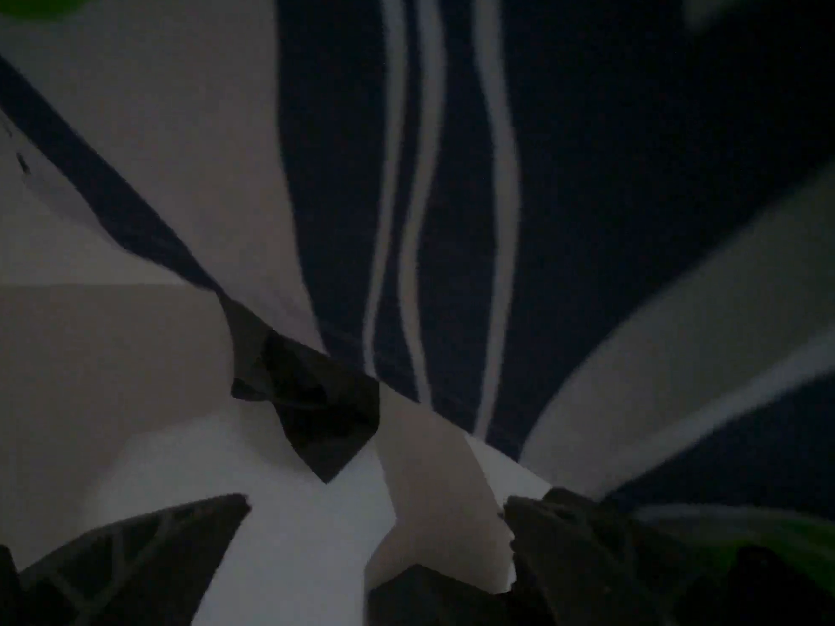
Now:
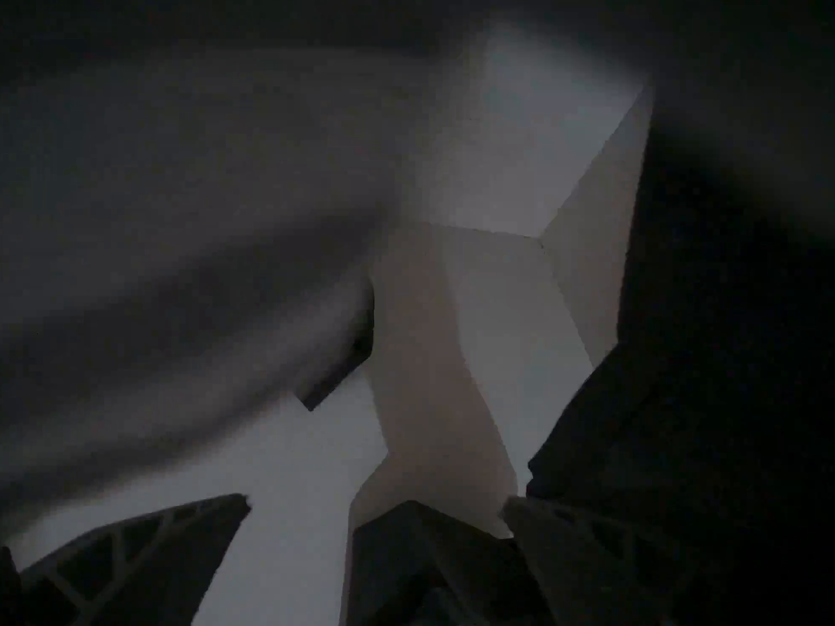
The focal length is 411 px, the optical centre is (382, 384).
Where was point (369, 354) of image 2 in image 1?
[376, 429]
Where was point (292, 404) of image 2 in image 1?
[309, 477]
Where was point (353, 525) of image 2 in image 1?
[368, 587]
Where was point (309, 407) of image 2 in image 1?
[324, 480]
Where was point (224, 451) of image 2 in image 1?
[254, 525]
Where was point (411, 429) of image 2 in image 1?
[416, 498]
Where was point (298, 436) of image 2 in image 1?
[317, 508]
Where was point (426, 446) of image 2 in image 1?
[429, 512]
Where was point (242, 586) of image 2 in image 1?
out of view
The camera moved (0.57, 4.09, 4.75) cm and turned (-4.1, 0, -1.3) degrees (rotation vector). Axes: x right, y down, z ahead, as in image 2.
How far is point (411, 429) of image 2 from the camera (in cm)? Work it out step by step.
Match in image 1: (416, 498)
Lens distortion: small
Without the rotation = (416, 498) rotated by (4.1, 0, 1.3) degrees = (413, 468)
Disparity in y = 468 − 429 = 39 px
Pixels from centre = 468 − 384 = 84 px
Depth = (focal length × move down − pixels from centre × move ahead) ÷ disparity = (411 × 4.09 − 84 × 4.75) ÷ 39 = (1680.99 − 399) ÷ 39 = 1281.99 ÷ 39 = 32.9 cm
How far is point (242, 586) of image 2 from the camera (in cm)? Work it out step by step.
Match in image 1: out of view, so can't triangulate
Depth ≈ 25.0 cm
